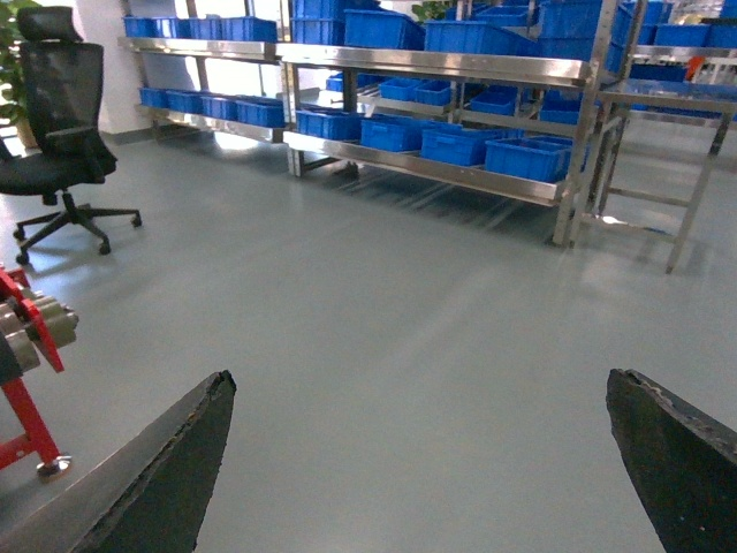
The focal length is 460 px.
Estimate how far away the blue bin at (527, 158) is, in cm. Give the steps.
Actual size ~ 37.8 cm
Edge pixels: (486, 151), (563, 165)
Size in pixels = sqrt((563 - 486)**2 + (165 - 151)**2) = 78 px
Depth = focal length * actual size / size in pixels = 460 * 37.8 / 78 = 222.9 cm
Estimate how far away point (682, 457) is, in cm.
8.0
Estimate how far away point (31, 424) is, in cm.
111.1
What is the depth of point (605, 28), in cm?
192.9
